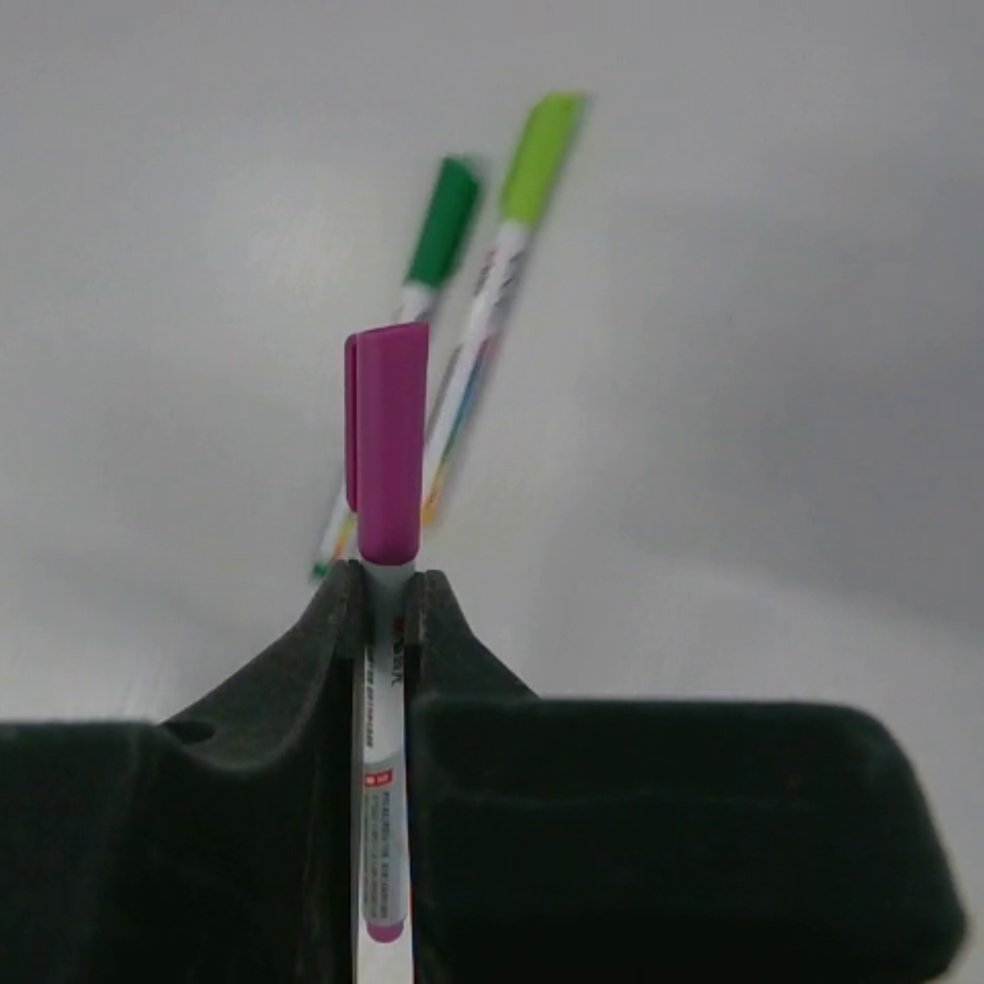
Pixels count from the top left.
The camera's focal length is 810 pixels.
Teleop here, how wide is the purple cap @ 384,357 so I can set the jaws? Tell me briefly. The purple cap @ 384,357 is roughly 0.013m across.
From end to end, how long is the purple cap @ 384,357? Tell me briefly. At its longest, the purple cap @ 384,357 measures roughly 0.039m.
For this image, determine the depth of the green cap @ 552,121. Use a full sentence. The distance between the camera and the green cap @ 552,121 comes out to 0.246m.
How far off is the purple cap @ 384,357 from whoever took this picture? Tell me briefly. The depth of the purple cap @ 384,357 is 0.127m.
